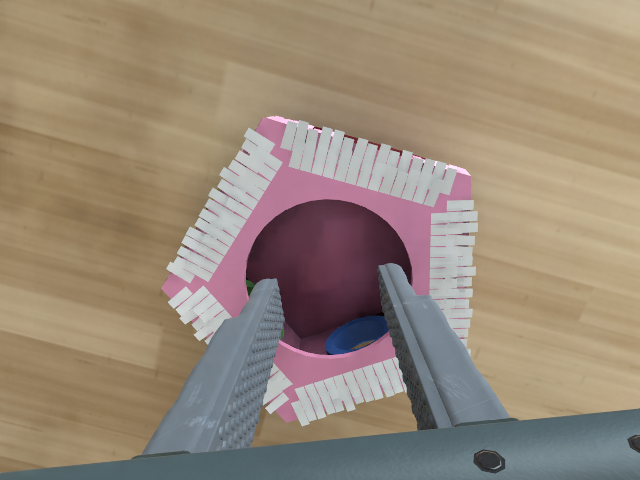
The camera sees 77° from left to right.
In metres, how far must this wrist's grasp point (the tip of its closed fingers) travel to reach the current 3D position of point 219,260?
0.063

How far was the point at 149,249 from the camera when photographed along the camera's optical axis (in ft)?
1.061

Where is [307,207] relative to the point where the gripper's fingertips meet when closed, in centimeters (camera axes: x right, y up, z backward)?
(-1.5, 5.2, -10.1)

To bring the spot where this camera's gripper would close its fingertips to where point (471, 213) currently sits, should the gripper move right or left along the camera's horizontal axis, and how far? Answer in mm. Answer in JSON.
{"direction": "right", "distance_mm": 73}

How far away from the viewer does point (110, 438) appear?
1.208 feet

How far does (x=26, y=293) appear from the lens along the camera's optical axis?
1.102 ft

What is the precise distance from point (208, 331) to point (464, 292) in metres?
0.144

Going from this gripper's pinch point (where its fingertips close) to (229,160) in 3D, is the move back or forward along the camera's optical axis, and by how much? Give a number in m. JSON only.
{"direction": "forward", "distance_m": 0.098}

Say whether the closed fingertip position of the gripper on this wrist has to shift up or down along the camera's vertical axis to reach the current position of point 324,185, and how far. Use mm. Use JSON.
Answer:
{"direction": "up", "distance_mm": 55}

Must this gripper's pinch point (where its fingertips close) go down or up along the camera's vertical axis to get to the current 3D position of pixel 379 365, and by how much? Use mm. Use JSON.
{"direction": "down", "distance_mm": 45}

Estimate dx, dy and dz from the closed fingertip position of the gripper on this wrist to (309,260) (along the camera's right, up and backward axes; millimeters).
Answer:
(-13, 11, -111)

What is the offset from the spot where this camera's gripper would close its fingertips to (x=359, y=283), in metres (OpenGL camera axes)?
(0.026, -0.007, -0.114)

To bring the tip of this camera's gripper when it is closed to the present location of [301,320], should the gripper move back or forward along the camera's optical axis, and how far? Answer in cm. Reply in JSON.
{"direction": "forward", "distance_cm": 12.4}

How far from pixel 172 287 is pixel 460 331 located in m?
0.162

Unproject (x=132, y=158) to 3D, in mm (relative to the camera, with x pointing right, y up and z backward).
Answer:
(-143, 62, -306)

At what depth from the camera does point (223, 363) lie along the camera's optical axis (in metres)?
0.126

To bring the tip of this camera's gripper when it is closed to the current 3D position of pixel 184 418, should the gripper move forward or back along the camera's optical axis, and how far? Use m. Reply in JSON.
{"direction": "back", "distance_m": 0.104}

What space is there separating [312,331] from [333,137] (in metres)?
0.183

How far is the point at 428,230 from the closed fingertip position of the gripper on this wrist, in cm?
6.1

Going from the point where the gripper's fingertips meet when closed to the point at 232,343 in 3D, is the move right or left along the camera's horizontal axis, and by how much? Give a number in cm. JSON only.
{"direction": "left", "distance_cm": 3.5}
